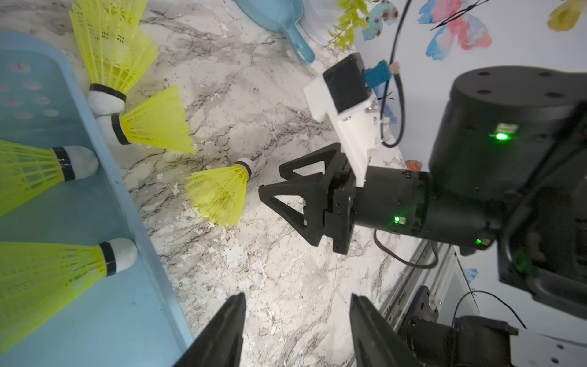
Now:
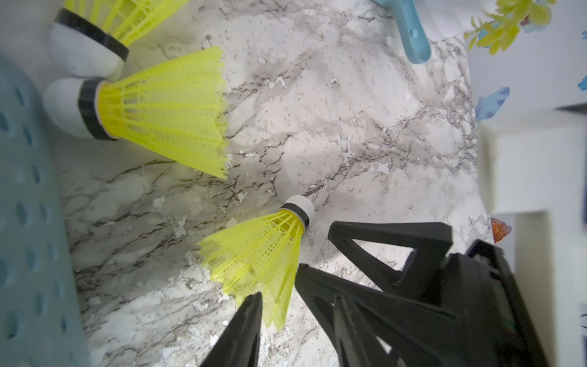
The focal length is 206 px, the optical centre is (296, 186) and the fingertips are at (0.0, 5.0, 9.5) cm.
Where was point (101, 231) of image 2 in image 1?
[132, 195]
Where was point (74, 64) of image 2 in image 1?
[104, 109]
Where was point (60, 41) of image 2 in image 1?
[95, 99]
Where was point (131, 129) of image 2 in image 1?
[141, 134]
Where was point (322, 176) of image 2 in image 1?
[259, 148]
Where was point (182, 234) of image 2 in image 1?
[177, 192]
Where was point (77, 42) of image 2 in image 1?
[104, 98]
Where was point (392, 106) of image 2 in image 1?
[301, 96]
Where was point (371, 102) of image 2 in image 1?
[284, 96]
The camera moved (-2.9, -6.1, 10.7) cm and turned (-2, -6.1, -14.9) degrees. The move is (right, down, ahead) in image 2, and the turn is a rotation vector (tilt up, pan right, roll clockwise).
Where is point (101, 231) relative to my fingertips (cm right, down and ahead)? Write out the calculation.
Same point in image 1: (132, 195)
Lens distortion: small
Corrected for the turn = (132, 195) rotated by (2, 6.1, 14.9) degrees = (168, 151)
Shift in y = 151 − 231 = -80 px
Pixels from centre = 151 − 186 = -35 px
Depth = (focal length × move down − pixels from centre × move ahead) ÷ shift = (206 × (-6.1) − (-35) × 10.7) ÷ (-80) = (-1256.6 − (-374.5)) ÷ (-80) = -882.1 ÷ (-80) = 11.0 cm
Right of the camera ≈ -10.4 cm
Down from the camera ≈ 2.2 cm
Offset = (right, down, depth) − fingertips = (-10.4, 2.2, 11.0) − (0.0, 5.0, 9.5) = (-10.4, -2.8, 1.5) cm
Between the fingers? no
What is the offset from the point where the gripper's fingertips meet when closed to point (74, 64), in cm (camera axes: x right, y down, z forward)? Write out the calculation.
Same point in image 1: (104, 109)
Lens distortion: small
Corrected for the turn = (104, 109) rotated by (2, 6.1, 14.9) degrees = (163, 66)
Shift in x = 163 − 74 = 89 px
Pixels from centre = 163 − 296 = -133 px
Depth = (focal length × move right − pixels from centre × move ahead) ÷ shift = (206 × (-2.9) − (-133) × 10.7) ÷ 89 = (-597.4 − (-1423.1)) ÷ 89 = 825.7 ÷ 89 = 9.3 cm
Right of the camera ≈ -10.1 cm
Down from the camera ≈ -5.2 cm
Offset = (right, down, depth) − fingertips = (-10.1, -5.2, 9.3) − (0.0, 5.0, 9.5) = (-10.1, -10.2, -0.2) cm
Between the fingers? no
